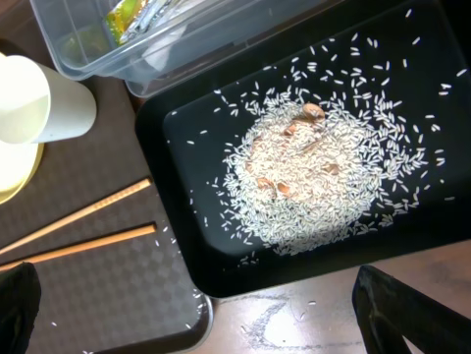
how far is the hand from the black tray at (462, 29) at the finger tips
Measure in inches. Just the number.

11.1

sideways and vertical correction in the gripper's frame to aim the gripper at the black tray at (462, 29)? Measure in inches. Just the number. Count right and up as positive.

(7.8, 2.9)

